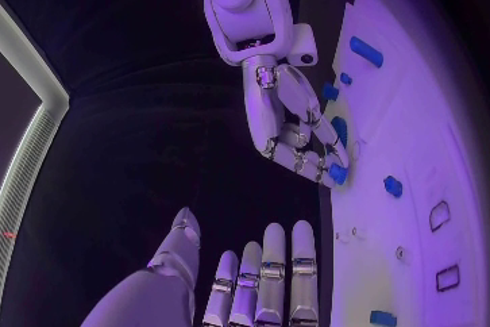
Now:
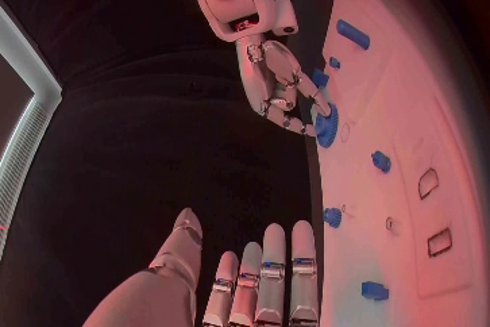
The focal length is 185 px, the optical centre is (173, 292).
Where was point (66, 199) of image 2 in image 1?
[74, 208]
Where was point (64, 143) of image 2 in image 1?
[71, 152]
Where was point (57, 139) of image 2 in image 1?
[65, 147]
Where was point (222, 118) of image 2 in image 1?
[230, 128]
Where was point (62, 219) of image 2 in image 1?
[70, 228]
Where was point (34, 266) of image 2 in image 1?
[41, 274]
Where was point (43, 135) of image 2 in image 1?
[51, 143]
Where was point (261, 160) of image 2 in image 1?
[269, 172]
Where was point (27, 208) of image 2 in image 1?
[35, 216]
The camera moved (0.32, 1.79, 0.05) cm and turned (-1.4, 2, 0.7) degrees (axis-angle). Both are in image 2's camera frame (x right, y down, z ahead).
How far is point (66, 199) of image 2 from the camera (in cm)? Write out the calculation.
Match in image 1: (74, 208)
Lens distortion: too large to triangulate
Depth by eye ~ 69.1 cm
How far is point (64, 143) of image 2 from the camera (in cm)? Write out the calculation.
Match in image 1: (71, 152)
Lens distortion: too large to triangulate
Depth by eye ~ 75.6 cm
